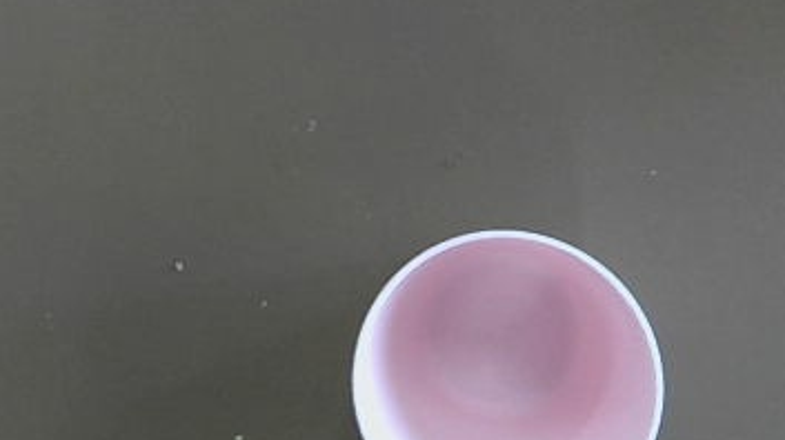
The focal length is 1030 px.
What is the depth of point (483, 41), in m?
0.347
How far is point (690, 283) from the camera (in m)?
0.334
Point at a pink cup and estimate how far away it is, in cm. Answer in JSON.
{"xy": [508, 383], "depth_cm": 33.5}
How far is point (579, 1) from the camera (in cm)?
34.5
